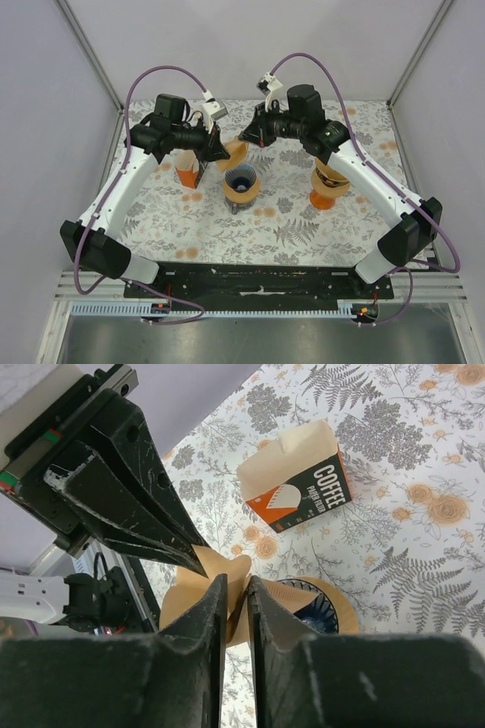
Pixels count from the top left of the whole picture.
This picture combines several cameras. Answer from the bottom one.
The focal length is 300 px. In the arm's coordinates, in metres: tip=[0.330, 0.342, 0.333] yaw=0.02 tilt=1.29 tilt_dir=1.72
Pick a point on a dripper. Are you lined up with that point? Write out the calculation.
Dripper: at (326, 606)
Going straight down, the gripper lands at: (239, 583)
Error right in the picture ≈ 0.013 m
Error up in the picture ≈ 0.017 m (measured in the arm's xy plane; from this camera angle, the point appears below the landing spot)
Picture right, in the arm's axes = (cos(yaw), sin(yaw)) = (cos(0.02), sin(0.02)) = (1.000, 0.020)
Picture up, in the arm's axes = (-sin(yaw), cos(yaw)) = (-0.020, 1.000)
Move = error right × picture right + error up × picture up = 0.013 × (1.000, 0.020) + 0.017 × (-0.020, 1.000) = (0.013, 0.017) m
Target = tip + move = (0.330, 0.342) + (0.013, 0.017) = (0.343, 0.359) m
Length of the move = √(0.013² + 0.017²) = 0.021 m
Lined up (within 0.02 m)? 0.021 ≥ 0.02, so no
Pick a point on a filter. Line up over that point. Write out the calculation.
Filter: at (190, 592)
Going straight down, the gripper lands at: (239, 583)
Error right in the picture ≈ -0.055 m
Error up in the picture ≈ 0.008 m (measured in the arm's xy plane; from this camera angle, the point appears below the landing spot)
Picture right, in the arm's axes = (cos(yaw), sin(yaw)) = (cos(0.02), sin(0.02)) = (1.000, 0.020)
Picture up, in the arm's axes = (-sin(yaw), cos(yaw)) = (-0.020, 1.000)
Move = error right × picture right + error up × picture up = -0.055 × (1.000, 0.020) + 0.008 × (-0.020, 1.000) = (-0.055, 0.007) m
Target = tip + move = (0.330, 0.342) + (-0.055, 0.007) = (0.275, 0.349) m
Length of the move = √((-0.055)² + 0.007²) = 0.055 m
Lined up before moving (within 0.02 m)? 0.055 ≥ 0.02, so no
